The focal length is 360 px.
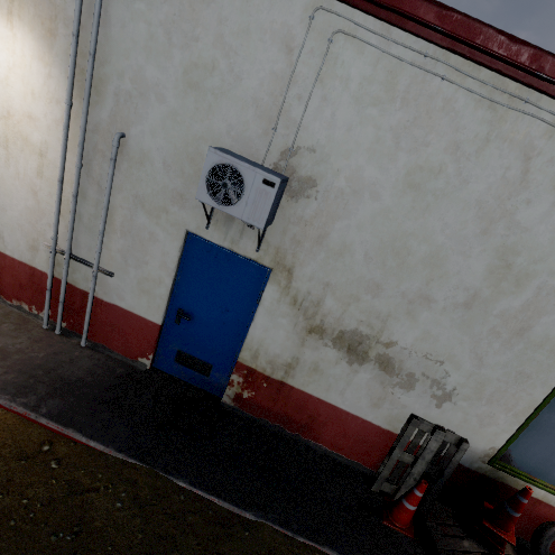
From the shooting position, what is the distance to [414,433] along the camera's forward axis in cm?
450

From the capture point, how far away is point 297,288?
433 cm

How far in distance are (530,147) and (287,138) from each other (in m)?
2.36

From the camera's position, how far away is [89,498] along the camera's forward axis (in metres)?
3.43

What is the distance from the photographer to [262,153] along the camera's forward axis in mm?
3993

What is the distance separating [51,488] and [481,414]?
4.79m

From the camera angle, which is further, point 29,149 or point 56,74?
point 29,149

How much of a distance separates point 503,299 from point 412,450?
2.29 metres

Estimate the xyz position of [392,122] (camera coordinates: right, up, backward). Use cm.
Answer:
(115, 150, -359)

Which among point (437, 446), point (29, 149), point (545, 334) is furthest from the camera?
point (29, 149)

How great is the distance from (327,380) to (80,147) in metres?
4.01

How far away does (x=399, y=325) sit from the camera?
414 cm

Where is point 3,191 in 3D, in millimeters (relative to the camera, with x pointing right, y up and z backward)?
(-3420, 1053, -4958)

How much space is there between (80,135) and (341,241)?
10.3 feet

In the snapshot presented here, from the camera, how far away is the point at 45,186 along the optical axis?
4.79 meters

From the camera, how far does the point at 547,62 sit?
307cm

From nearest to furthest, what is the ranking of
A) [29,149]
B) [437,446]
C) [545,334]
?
[545,334] < [437,446] < [29,149]

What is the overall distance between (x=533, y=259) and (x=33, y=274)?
6239 mm

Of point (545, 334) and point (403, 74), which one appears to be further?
point (545, 334)

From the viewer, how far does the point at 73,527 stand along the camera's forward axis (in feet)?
10.5

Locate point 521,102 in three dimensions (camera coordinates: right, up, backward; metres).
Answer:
(2.25, 1.59, -3.26)

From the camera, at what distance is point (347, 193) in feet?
12.7

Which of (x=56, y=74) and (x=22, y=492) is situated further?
(x=56, y=74)
